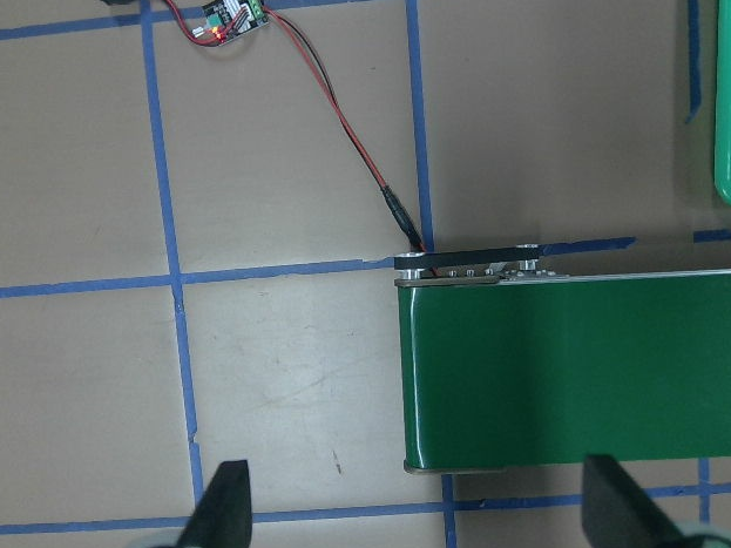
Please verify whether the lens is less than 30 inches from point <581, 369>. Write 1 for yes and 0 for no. 1
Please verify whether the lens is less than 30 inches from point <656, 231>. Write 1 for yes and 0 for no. 1
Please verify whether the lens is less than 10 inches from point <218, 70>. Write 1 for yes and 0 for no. 0
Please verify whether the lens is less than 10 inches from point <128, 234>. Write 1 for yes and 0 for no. 0
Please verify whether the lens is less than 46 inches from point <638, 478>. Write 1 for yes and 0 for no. 1
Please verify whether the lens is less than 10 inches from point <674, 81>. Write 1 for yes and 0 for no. 0
